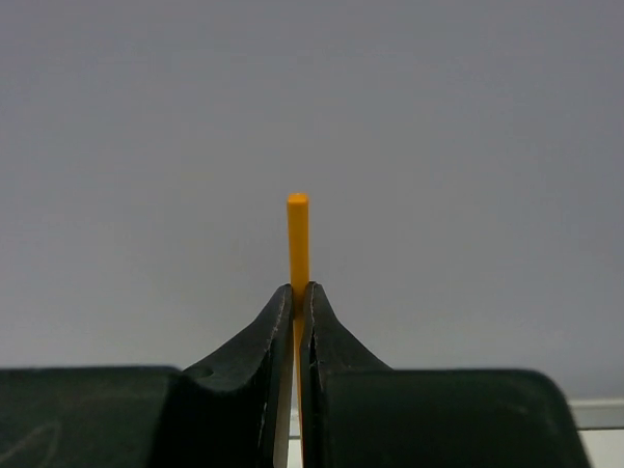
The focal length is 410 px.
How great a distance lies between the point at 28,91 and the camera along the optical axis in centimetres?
25.8

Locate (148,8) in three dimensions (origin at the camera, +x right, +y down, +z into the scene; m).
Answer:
(-0.091, -0.125, 0.229)

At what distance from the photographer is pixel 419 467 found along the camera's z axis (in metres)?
0.03

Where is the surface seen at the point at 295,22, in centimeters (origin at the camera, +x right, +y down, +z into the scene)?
(-0.9, -11.9, 23.2)

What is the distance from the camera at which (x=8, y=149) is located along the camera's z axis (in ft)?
0.93

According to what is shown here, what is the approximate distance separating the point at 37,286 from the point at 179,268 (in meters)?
0.13

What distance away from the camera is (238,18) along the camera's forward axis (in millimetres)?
232

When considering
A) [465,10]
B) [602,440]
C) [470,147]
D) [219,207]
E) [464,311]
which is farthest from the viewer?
[602,440]

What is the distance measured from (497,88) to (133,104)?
0.23m

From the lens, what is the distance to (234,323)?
0.38 meters

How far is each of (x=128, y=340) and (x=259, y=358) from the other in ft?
1.19

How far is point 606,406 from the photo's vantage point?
0.43 m

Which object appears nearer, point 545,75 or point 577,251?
point 545,75

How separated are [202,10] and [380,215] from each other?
173 mm

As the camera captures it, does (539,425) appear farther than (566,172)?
No

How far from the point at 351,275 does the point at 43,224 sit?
0.24 meters

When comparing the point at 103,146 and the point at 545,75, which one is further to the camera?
the point at 103,146

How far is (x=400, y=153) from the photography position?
0.905 ft

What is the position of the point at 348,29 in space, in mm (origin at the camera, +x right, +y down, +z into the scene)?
(21, -116, 234)

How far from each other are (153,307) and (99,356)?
0.11 meters

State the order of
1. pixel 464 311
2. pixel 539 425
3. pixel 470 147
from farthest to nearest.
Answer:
1. pixel 464 311
2. pixel 470 147
3. pixel 539 425

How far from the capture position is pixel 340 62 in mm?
245

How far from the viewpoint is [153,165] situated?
28.5cm
